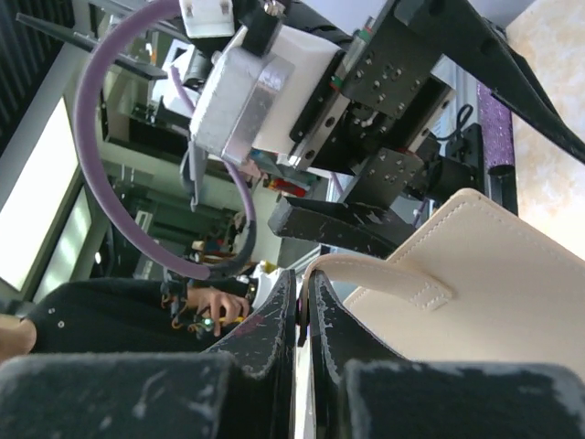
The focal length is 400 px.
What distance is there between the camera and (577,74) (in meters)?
0.433

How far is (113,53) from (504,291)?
0.177m

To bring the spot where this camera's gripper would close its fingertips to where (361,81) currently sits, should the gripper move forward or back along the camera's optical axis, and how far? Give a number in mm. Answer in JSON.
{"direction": "forward", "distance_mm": 32}

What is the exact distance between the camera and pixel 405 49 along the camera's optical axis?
17.9 centimetres

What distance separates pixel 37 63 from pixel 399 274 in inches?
190.11

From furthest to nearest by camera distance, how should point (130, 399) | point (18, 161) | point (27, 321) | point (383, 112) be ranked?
point (18, 161)
point (27, 321)
point (383, 112)
point (130, 399)

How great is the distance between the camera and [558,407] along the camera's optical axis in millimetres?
30

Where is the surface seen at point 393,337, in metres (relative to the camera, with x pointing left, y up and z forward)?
(-0.050, -0.058, 0.191)

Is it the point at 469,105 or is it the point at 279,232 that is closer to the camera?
the point at 279,232

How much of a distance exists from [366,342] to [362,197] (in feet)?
0.564

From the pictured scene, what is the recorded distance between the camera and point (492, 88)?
174mm

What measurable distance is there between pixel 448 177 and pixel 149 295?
88.3 cm

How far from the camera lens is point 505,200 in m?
0.499

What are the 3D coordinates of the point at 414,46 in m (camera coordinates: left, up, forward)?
(-0.057, 0.080, 0.180)

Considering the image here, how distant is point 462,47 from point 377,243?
0.107 m

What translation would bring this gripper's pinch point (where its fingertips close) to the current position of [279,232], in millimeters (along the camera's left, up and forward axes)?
(12, 15, 61)

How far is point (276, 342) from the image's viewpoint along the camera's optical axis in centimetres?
8.1

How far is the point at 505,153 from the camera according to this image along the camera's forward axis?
497 millimetres

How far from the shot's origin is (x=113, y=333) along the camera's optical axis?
1.015 metres

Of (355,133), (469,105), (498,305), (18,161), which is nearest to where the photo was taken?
(498,305)

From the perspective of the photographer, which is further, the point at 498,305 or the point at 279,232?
the point at 279,232

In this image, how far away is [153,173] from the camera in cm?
547.4

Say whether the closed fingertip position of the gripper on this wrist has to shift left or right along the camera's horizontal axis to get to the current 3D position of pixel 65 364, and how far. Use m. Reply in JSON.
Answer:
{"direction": "left", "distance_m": 0.024}

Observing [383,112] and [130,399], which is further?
[383,112]

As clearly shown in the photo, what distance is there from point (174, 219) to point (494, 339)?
5653 mm

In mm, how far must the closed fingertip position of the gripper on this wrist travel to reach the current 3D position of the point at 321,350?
71

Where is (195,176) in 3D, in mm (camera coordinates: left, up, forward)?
(195, 87, 811)
